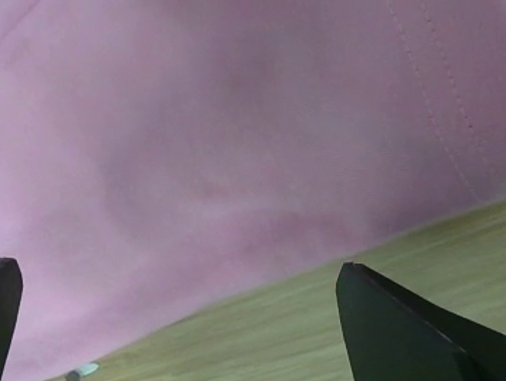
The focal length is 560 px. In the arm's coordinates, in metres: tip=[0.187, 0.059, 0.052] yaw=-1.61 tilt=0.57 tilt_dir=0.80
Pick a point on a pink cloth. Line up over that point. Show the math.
Pink cloth: pixel (169, 82)
Spot straight below the gripper: (227, 208)
Gap right in the image ≈ -0.020 m
Gap up in the image ≈ 0.038 m
Image right, in the arm's axes = (cos(yaw), sin(yaw)) = (cos(-1.61), sin(-1.61)) = (-0.039, -0.999)
Image up, in the arm's axes = (-sin(yaw), cos(yaw)) = (0.999, -0.039)
Move = gap right · image right + gap up · image up = -0.020 · (-0.039, -0.999) + 0.038 · (0.999, -0.039) = (0.039, 0.018) m
Target = tip + move = (0.187, 0.059) + (0.039, 0.018) = (0.226, 0.077) m
Length of the move = √(0.039² + 0.018²) = 0.043 m
Lined up already (within 0.02 m)? 0.043 ≥ 0.02, so no
